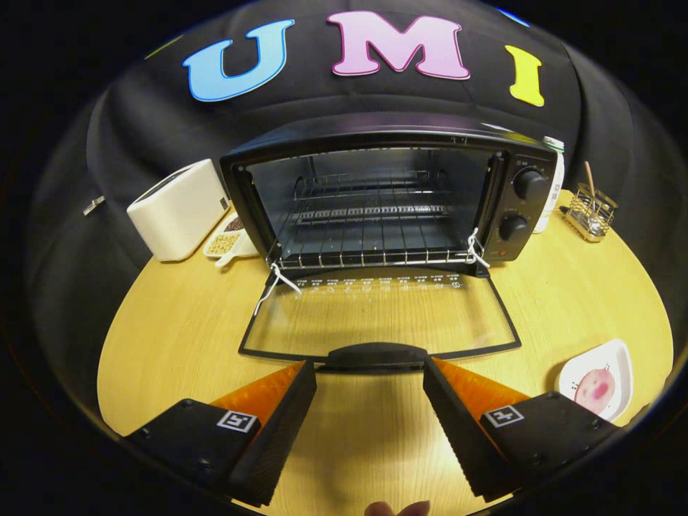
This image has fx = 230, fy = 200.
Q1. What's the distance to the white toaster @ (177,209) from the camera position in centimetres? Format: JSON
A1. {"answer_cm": 34.4}

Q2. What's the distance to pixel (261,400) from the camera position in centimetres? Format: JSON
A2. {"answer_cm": 9.0}

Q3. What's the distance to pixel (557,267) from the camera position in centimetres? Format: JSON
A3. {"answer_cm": 24.8}

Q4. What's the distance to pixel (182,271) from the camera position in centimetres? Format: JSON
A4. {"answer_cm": 37.4}

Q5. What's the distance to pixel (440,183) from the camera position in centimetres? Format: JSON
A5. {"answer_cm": 34.9}

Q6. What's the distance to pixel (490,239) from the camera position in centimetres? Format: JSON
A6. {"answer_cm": 23.5}

